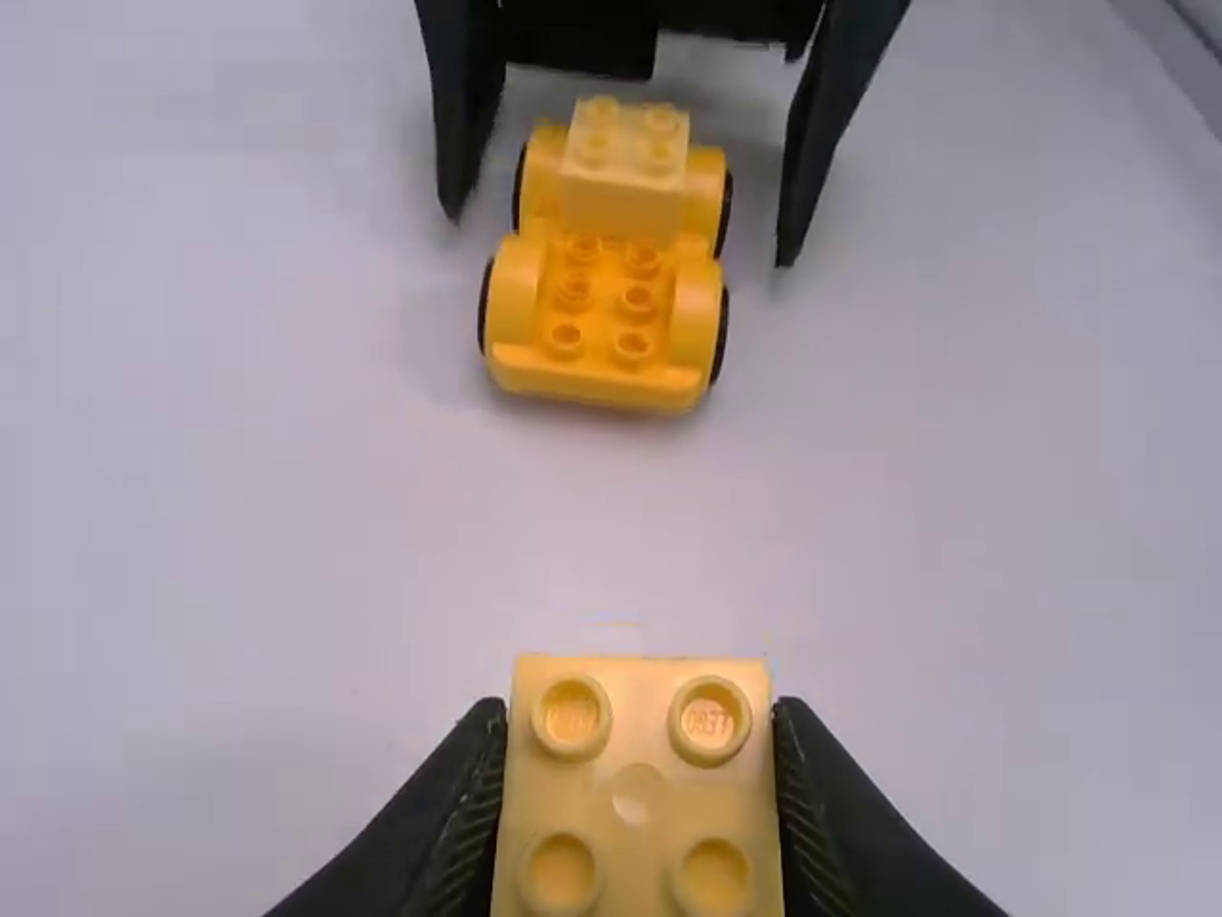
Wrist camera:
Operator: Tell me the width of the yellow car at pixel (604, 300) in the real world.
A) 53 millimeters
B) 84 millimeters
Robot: A
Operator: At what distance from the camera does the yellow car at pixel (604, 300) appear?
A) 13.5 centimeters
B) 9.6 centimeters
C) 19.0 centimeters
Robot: C
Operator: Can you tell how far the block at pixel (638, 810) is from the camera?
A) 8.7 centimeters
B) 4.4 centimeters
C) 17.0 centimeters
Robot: A
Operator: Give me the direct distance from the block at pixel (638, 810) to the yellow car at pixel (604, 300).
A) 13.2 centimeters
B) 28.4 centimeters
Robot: A
